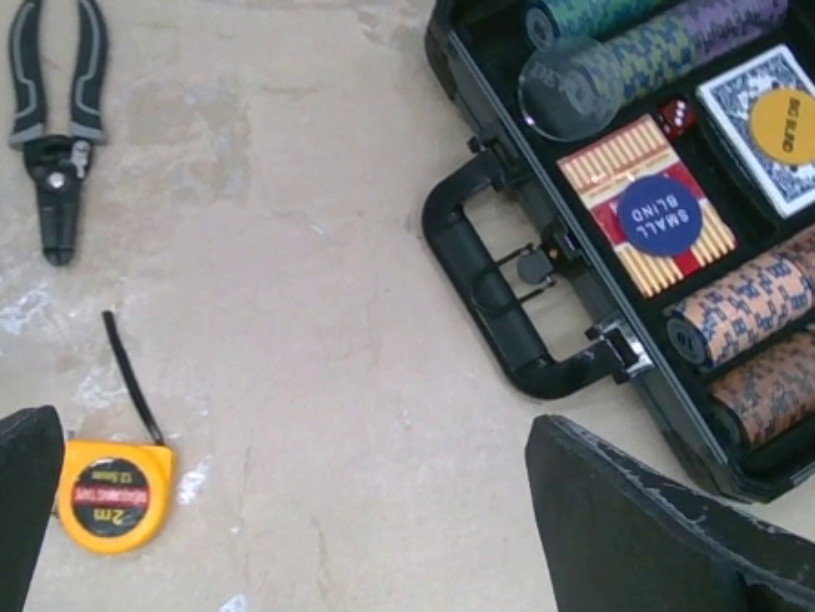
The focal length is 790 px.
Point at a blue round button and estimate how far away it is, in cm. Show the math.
Pixel: (648, 206)
Endpoints: (628, 185), (689, 247)
Apparent size = √((689 − 628)² + (247 − 185)²) = 87 px
Actual size ≈ 4.8 cm
Distance = focal length × actual size ÷ apparent size = 790 × 4.8 ÷ 87 = 43.6 cm
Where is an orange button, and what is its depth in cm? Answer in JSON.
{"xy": [788, 130], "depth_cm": 45.7}
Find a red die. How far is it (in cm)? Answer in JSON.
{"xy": [675, 117], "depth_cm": 45.8}
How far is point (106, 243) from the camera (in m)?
0.456
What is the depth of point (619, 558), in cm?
10.2
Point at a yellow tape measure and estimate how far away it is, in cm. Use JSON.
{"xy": [113, 492], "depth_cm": 40.4}
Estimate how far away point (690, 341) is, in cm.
42.2
